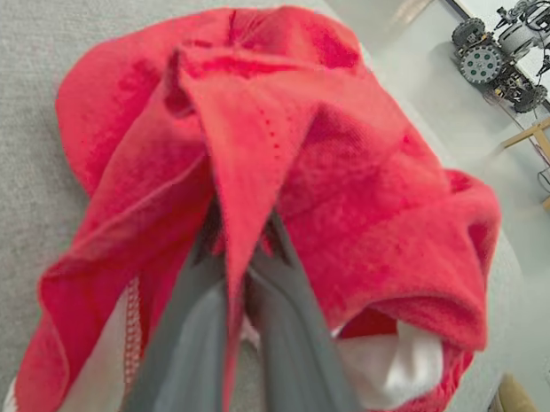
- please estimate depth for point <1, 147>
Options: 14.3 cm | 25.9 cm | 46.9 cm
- 14.3 cm
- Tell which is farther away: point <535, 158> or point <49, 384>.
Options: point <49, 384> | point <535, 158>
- point <535, 158>
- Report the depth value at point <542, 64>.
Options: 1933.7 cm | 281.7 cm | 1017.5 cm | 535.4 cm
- 281.7 cm
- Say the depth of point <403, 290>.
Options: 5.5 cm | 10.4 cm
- 10.4 cm
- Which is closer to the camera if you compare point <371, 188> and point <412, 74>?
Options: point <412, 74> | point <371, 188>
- point <371, 188>
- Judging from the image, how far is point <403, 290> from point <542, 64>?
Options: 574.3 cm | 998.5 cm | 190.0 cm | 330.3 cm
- 330.3 cm
